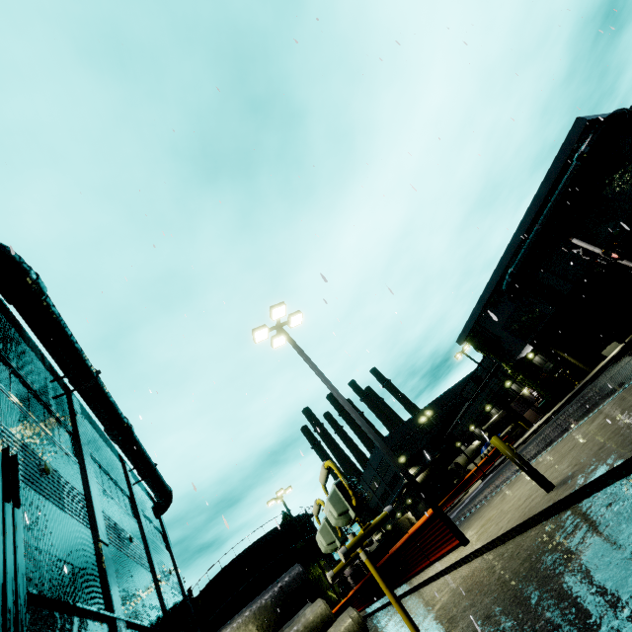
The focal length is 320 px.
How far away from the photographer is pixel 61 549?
9.02 meters

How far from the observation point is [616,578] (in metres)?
2.58

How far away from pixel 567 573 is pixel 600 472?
178cm

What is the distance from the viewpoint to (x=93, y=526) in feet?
38.2

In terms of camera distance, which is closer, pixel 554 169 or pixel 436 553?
pixel 436 553

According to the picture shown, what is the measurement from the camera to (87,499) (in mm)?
12266

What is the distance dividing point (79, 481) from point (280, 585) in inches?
401

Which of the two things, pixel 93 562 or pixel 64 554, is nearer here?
pixel 64 554

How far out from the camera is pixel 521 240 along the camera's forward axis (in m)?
26.9

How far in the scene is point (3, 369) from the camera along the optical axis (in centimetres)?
1049

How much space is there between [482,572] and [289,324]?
10439 millimetres

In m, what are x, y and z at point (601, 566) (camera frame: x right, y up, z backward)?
(2.61, -2.28, -2.88)

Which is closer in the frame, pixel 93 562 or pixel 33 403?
pixel 93 562

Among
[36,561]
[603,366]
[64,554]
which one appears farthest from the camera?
[603,366]

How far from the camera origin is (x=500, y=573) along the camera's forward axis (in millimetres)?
5020

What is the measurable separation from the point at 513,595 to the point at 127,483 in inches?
896

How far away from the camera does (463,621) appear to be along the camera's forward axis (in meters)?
4.61

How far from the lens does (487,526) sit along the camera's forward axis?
813 cm

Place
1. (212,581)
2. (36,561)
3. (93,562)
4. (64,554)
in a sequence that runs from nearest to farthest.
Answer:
(36,561), (64,554), (93,562), (212,581)

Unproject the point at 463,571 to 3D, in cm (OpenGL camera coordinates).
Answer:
(335, -580, -718)

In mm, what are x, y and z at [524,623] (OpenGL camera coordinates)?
(2096, -3088, -3172)

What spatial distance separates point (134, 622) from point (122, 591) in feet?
4.65

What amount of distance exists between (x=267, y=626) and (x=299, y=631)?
216 inches
